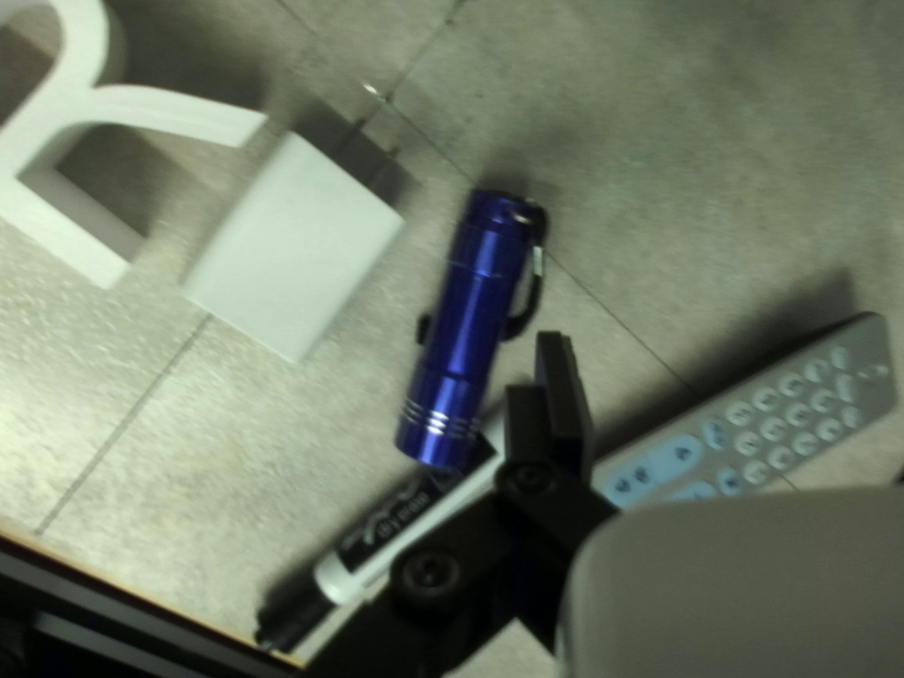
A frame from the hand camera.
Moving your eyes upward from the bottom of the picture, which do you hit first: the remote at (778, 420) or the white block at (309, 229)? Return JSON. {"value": "the remote"}
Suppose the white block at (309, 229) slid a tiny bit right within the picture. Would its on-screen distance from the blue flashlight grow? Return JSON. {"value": "no"}
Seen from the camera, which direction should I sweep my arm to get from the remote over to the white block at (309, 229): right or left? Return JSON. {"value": "left"}
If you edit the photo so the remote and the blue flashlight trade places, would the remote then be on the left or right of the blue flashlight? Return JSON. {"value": "left"}
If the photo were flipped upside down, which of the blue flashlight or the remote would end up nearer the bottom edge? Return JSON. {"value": "the blue flashlight"}
